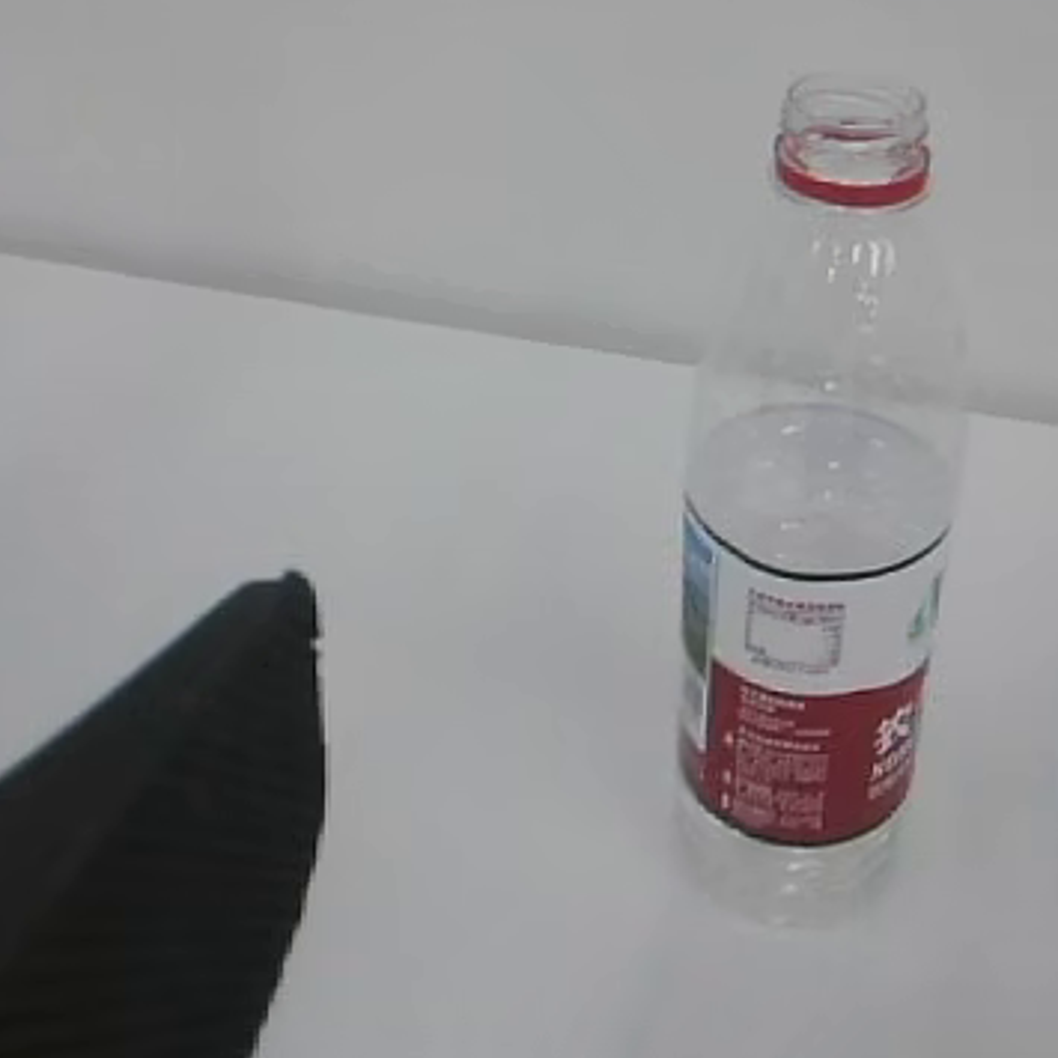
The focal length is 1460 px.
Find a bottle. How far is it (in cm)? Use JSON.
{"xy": [827, 418], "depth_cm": 31.1}
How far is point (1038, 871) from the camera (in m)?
0.40
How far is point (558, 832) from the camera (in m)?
0.40
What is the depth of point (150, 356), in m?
0.59
